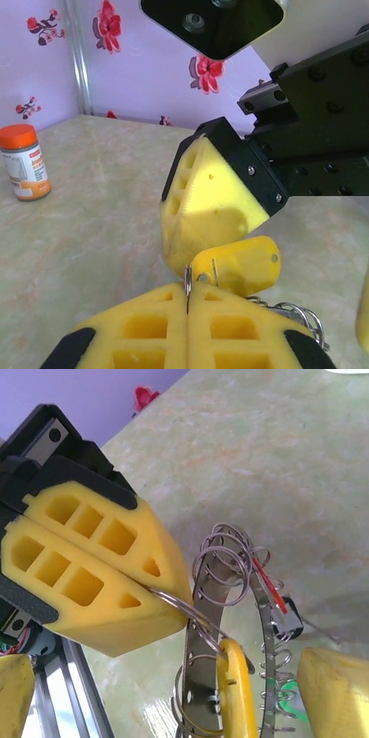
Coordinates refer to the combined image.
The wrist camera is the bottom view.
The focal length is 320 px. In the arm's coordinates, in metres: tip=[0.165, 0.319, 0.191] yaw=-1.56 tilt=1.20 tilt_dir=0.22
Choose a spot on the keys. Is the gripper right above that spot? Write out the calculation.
Keys: at (232, 677)
Where the gripper would land: (192, 685)
Gap right in the image: about 0.017 m
Gap up in the image: about -0.004 m
Image right, in the arm's axes = (cos(yaw), sin(yaw)) = (cos(-1.56), sin(-1.56)) = (0.011, -1.000)
Image up, in the arm's axes = (-sin(yaw), cos(yaw)) = (1.000, 0.011)
Move = gap right * image right + gap up * image up = 0.017 * (0.011, -1.000) + (-0.004) * (1.000, 0.011) = (-0.004, -0.017) m
New position = tip + move = (0.165, 0.319) + (-0.004, -0.017) = (0.161, 0.302) m
Distance to move = sqrt((-0.004)^2 + (-0.017)^2) = 0.017 m
Lined up (within 0.02 m)? 0.017 < 0.02, so yes
